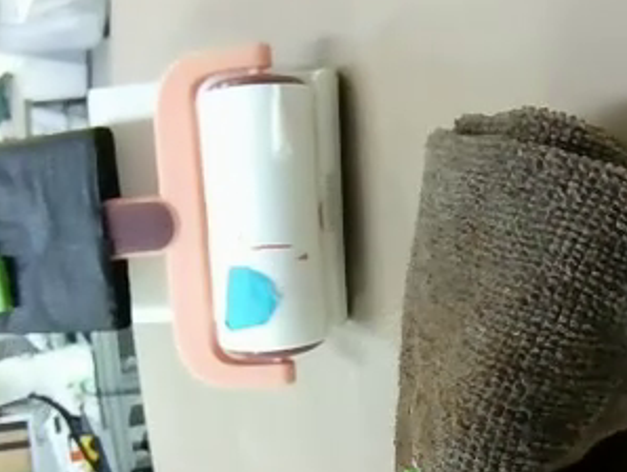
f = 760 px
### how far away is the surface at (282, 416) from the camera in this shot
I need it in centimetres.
41.3 centimeters

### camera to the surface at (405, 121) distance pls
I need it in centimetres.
27.2 centimeters

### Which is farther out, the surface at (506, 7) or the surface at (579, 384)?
the surface at (506, 7)

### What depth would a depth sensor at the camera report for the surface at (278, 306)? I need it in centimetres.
29.1 centimeters

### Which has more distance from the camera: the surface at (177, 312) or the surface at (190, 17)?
the surface at (190, 17)

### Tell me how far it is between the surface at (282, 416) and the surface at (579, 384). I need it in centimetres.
32.0 centimeters

